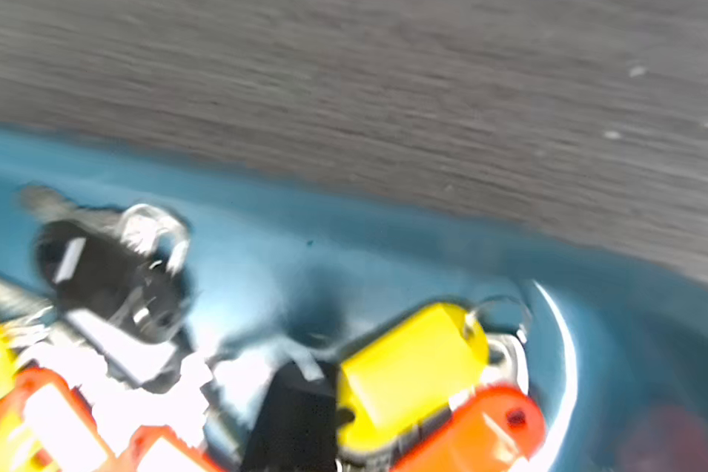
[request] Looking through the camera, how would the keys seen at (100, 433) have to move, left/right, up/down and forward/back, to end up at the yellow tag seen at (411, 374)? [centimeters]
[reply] 9.3 cm right, 2.4 cm up, 2.3 cm back
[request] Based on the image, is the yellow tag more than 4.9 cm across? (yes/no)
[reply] no
